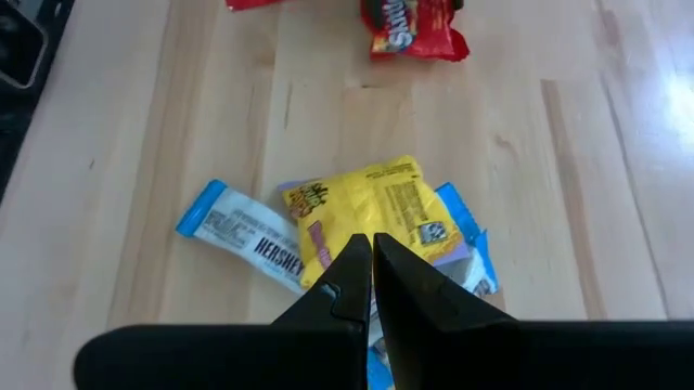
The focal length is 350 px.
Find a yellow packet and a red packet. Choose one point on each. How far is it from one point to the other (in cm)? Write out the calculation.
Yellow packet: pixel (376, 199), depth: about 17.0 cm
Red packet: pixel (408, 23), depth: about 22.6 cm
Gap across the image: about 11.5 cm
Depth gap = 22.6 - 17.0 = 5.6 cm
Distance = sqrt(gap across the image^2 + depth gap^2) = sqrt(11.5^2 + 5.6^2) = 12.8 cm
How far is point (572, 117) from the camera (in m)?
0.226
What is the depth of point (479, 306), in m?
0.064
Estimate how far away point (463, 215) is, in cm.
18.3
